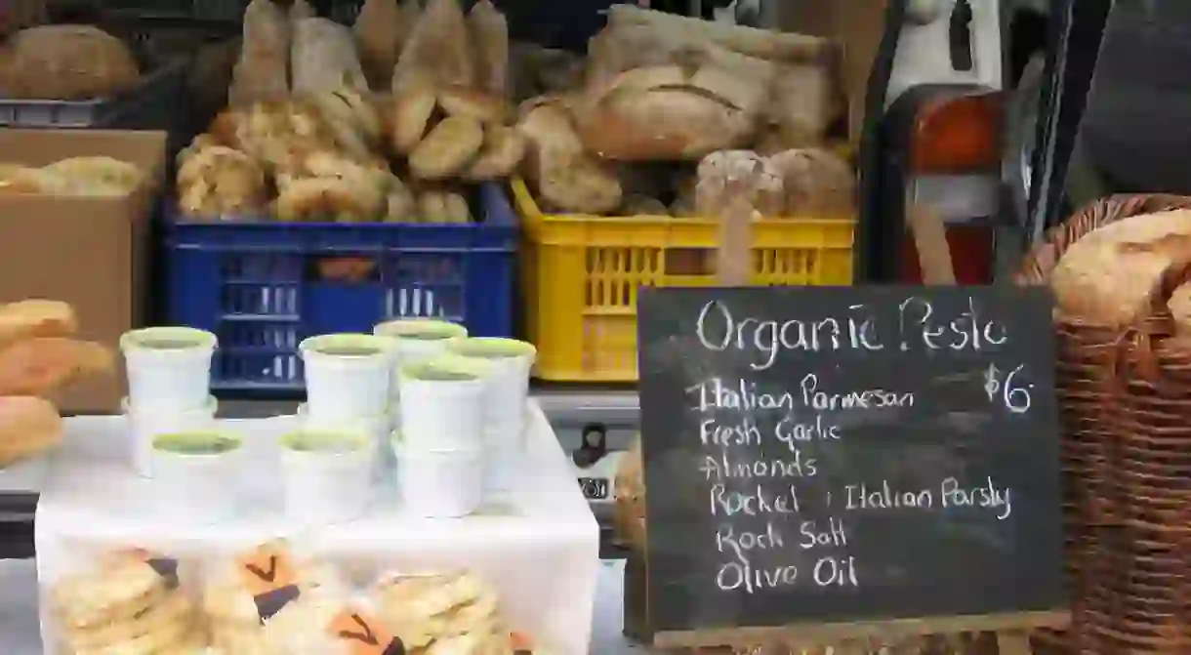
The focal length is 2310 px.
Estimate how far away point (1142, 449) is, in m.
2.229
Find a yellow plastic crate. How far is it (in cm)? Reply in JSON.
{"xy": [643, 255], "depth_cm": 320.9}
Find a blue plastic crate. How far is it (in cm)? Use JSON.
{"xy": [307, 303], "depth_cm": 314.3}
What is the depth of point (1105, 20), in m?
2.934
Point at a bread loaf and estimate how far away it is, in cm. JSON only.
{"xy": [672, 113], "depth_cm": 335.4}
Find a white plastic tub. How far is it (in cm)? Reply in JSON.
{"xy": [325, 474], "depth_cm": 222.2}
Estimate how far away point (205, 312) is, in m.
3.121
